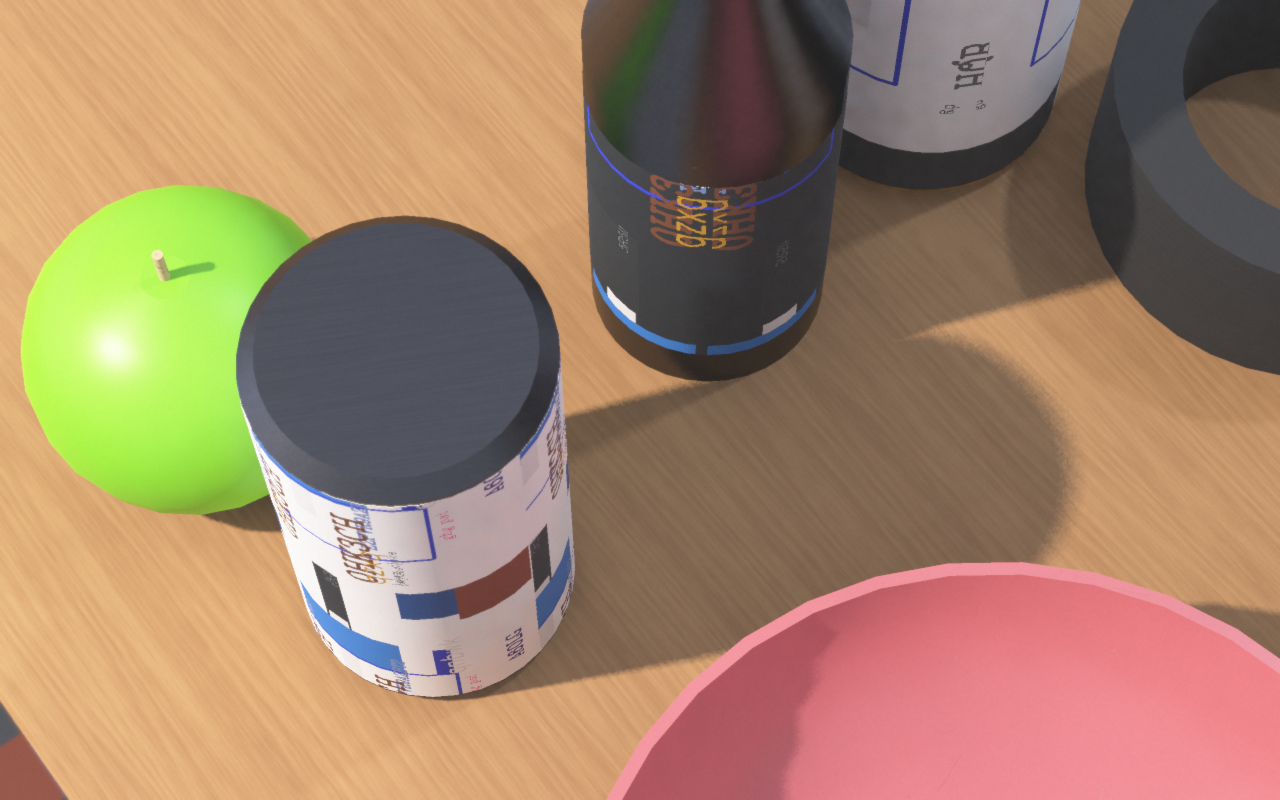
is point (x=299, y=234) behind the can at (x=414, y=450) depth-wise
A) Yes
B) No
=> A
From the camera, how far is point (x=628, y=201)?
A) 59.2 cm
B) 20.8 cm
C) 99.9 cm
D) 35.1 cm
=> A
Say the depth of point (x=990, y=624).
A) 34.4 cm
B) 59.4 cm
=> B
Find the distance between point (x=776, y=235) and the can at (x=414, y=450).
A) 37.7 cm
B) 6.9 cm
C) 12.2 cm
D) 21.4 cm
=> C
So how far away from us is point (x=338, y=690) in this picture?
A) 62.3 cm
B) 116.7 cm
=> A
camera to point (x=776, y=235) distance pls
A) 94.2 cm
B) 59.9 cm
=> B
